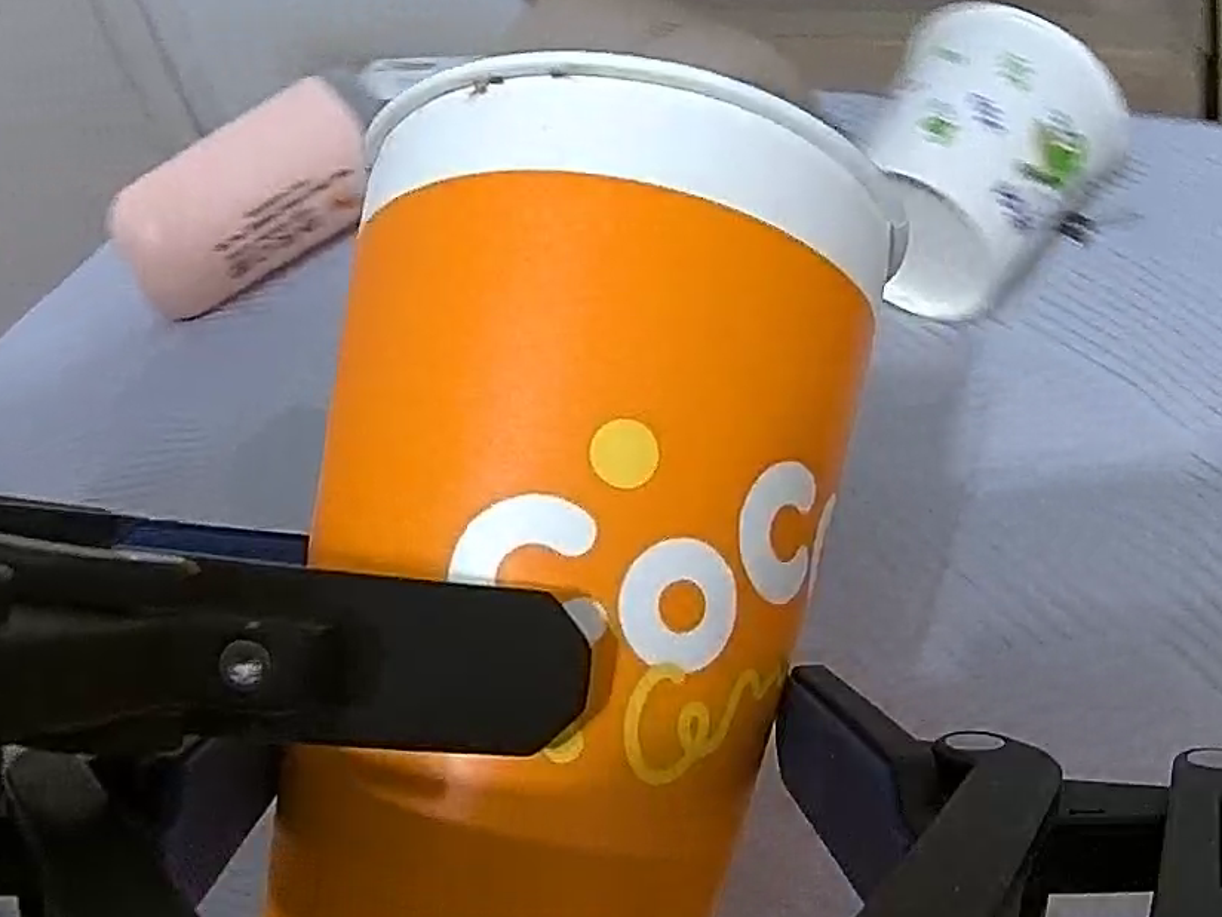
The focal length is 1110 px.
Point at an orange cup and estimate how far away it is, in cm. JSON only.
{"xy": [616, 281], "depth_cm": 12.5}
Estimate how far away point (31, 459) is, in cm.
39.0
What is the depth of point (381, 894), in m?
0.116
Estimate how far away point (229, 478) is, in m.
0.343
